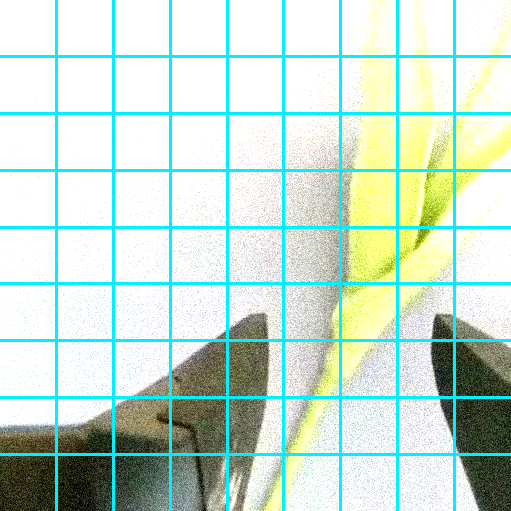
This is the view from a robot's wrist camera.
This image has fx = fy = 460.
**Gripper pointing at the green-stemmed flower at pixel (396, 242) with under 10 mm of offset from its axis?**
No

